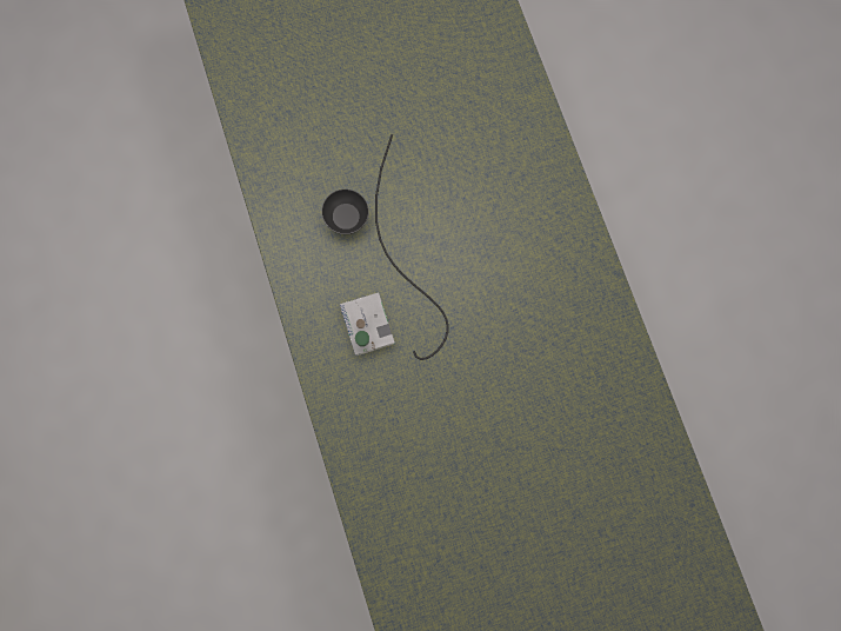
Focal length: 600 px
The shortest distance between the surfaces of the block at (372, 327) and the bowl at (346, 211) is 12.9 centimeters.
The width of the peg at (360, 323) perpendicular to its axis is 1.8 centimeters.
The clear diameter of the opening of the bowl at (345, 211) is 9.2 centimeters.
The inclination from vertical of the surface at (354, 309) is 90°.
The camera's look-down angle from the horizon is 79°.
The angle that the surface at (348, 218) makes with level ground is 0°.
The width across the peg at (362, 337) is 2.8 centimeters.
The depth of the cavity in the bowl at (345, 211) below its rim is 3.0 centimeters.
